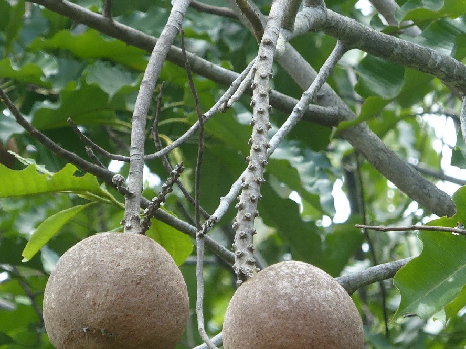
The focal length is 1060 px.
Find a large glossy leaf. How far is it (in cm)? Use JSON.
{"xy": [32, 183], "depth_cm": 81.4}
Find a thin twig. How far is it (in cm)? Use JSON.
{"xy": [281, 131], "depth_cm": 80.2}
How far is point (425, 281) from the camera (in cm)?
78.5
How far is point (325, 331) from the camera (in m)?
0.682
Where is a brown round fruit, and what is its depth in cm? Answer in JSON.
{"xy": [115, 305], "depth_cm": 70.5}
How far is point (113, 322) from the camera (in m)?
0.706
